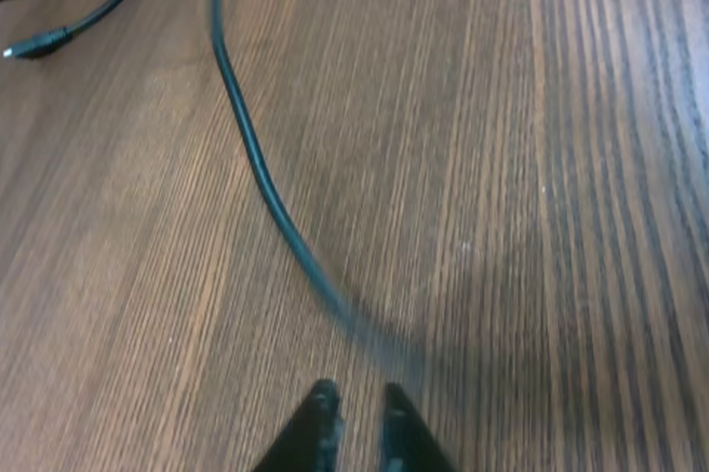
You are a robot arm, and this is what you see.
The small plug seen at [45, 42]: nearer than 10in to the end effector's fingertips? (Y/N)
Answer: N
